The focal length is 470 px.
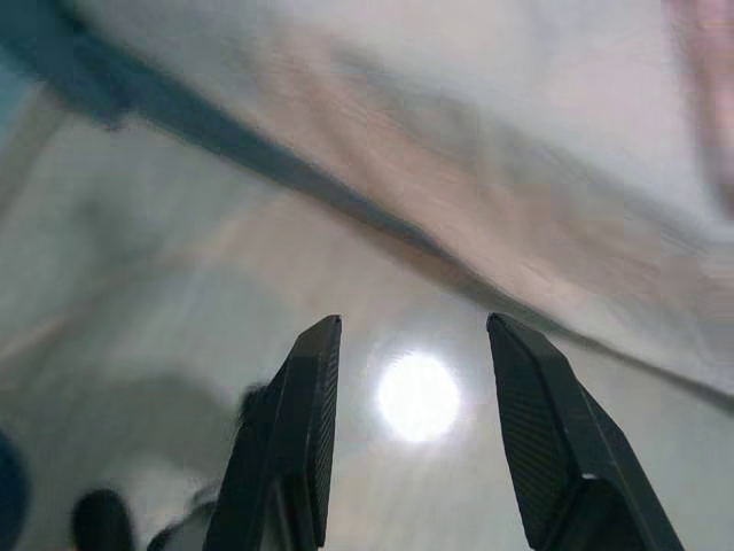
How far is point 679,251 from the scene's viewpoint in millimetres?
342

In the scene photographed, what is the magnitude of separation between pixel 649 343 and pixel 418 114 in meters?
0.321

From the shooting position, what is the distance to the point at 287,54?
1.153ft

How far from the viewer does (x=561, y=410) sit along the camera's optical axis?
0.244 ft

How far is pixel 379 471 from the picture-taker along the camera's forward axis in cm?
63.6

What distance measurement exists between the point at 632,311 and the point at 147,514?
621 mm

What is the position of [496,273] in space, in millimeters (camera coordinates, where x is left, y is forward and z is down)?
(-128, 466, 2)

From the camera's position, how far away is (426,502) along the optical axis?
0.636m

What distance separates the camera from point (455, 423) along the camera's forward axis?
649mm

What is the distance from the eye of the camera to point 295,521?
0.069 metres

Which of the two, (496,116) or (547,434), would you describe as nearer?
(547,434)

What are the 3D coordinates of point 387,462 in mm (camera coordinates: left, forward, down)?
(-27, 638, 259)

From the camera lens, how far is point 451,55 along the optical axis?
0.309 meters

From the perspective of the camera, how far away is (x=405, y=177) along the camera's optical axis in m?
0.411

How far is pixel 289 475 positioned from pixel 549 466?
0.041 meters

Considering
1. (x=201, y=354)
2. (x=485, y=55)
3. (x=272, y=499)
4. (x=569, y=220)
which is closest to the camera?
(x=272, y=499)

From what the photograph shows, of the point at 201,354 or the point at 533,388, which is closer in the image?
the point at 533,388

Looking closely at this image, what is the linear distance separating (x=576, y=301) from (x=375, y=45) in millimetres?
295

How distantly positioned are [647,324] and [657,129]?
0.194 m

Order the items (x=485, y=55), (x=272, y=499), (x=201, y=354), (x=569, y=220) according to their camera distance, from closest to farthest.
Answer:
(x=272, y=499)
(x=485, y=55)
(x=569, y=220)
(x=201, y=354)

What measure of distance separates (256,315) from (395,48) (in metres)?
0.431

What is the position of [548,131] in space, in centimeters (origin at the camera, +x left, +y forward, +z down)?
(-12.3, 31.7, -9.5)

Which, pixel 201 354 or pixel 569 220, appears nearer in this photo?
pixel 569 220
